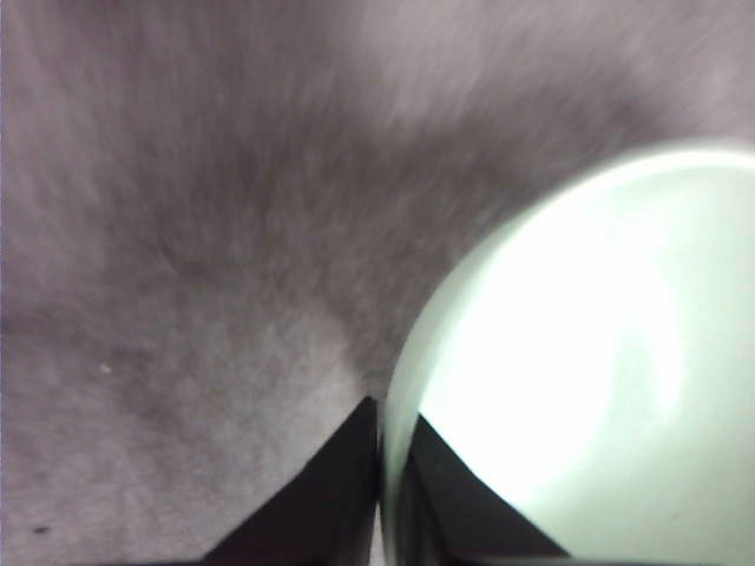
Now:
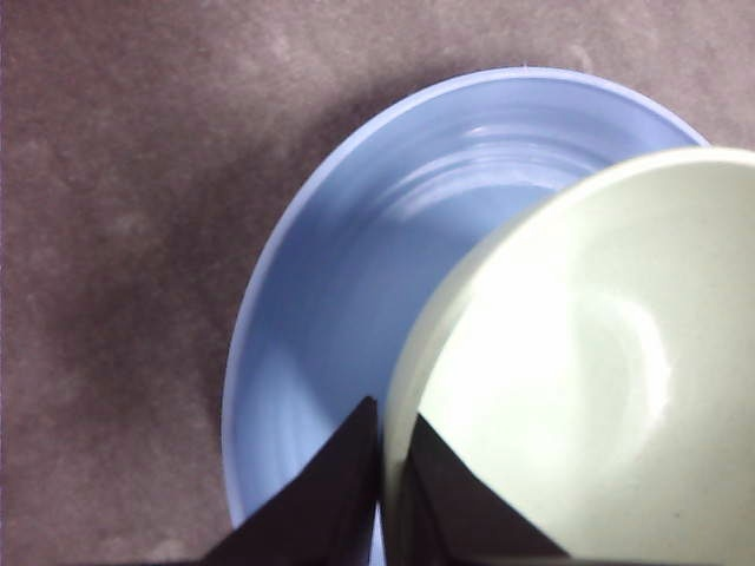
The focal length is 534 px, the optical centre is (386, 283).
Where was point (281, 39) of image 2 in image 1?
out of view
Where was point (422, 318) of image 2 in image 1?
moved
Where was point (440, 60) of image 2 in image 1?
out of view
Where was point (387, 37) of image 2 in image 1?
out of view
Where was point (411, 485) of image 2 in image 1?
on the gripper
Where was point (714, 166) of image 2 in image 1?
moved
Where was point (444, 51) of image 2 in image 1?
out of view
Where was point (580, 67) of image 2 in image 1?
out of view
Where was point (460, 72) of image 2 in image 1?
out of view
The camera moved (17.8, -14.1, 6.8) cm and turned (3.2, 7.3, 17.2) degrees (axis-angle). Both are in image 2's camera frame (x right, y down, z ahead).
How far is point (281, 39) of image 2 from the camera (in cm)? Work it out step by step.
In image 1: out of view, so can't triangulate
Depth by eye ≈ 16.6 cm
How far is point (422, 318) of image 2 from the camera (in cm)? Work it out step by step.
In image 1: it moved, so can't triangulate
Depth by eye ≈ 11.1 cm
